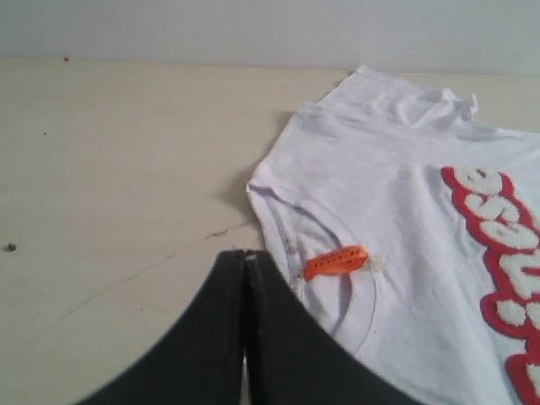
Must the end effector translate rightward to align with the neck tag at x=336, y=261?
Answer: Yes.
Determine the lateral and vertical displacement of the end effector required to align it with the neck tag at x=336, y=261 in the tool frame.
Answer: Move the gripper 6.8 cm right and 11.6 cm down.
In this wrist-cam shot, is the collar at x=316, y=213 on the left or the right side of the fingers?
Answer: Confirmed: right.
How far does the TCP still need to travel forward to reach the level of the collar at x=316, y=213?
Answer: About 26.3 cm along the axis.
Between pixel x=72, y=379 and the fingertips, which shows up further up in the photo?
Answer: In the photo, the fingertips appear further up.
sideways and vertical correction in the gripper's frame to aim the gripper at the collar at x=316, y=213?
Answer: To center the collar at x=316, y=213 on the tool axis, the gripper moves 6.5 cm right and 11.2 cm down.
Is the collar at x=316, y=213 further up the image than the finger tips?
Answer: Yes.
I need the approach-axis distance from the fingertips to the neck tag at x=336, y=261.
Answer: Estimated 19.2 cm.
